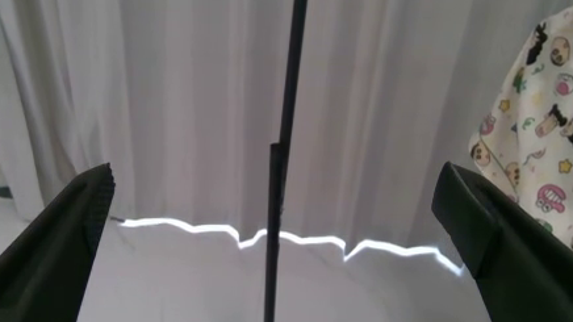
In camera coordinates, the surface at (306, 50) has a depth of 142 centimeters.
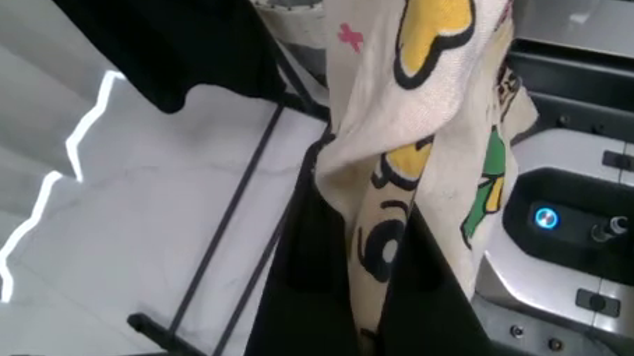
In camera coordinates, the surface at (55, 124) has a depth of 142 centimeters.
